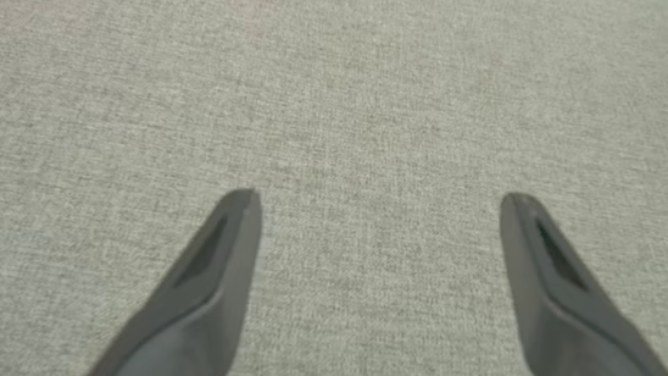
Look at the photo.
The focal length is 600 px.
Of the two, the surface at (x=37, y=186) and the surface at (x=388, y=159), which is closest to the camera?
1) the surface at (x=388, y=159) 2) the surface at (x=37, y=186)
2) the surface at (x=37, y=186)
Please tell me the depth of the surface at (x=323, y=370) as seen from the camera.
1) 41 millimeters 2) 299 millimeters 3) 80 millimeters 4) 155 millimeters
4) 155 millimeters
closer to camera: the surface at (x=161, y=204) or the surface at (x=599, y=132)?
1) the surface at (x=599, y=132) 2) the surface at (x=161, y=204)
2) the surface at (x=161, y=204)
